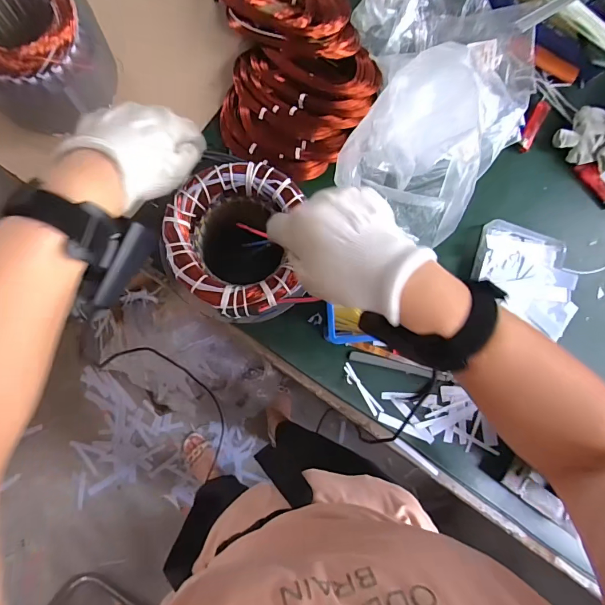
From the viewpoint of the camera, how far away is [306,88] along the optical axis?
1.742 ft

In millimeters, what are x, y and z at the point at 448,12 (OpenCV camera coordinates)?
(208, -413, 566)

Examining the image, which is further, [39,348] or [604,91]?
[604,91]

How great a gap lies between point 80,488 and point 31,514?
0.579 ft

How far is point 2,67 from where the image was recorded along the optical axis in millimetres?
397

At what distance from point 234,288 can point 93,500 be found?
1233mm

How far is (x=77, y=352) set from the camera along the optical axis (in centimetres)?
129.1

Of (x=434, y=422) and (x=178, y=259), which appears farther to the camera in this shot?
(x=434, y=422)

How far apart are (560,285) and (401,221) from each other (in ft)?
0.864

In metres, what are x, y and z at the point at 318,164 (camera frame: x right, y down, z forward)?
(0.024, -0.199, 0.574)

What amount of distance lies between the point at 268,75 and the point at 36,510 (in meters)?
1.436

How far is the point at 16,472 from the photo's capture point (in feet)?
3.936

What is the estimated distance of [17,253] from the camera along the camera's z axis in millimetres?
213

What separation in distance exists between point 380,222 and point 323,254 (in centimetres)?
4.4

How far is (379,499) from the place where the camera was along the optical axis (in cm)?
43.7

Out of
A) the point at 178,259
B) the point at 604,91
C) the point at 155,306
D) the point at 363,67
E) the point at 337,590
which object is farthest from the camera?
the point at 155,306

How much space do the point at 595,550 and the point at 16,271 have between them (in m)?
0.358

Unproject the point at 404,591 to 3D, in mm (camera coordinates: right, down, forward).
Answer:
(54, 154, 211)

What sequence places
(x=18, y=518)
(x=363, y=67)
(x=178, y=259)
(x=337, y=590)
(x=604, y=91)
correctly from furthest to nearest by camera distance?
(x=18, y=518), (x=604, y=91), (x=363, y=67), (x=178, y=259), (x=337, y=590)

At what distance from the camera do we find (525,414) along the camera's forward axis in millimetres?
264

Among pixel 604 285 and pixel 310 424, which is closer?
pixel 604 285

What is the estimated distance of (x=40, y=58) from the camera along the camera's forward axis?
1.294 ft

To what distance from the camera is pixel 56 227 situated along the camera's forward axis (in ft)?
0.753
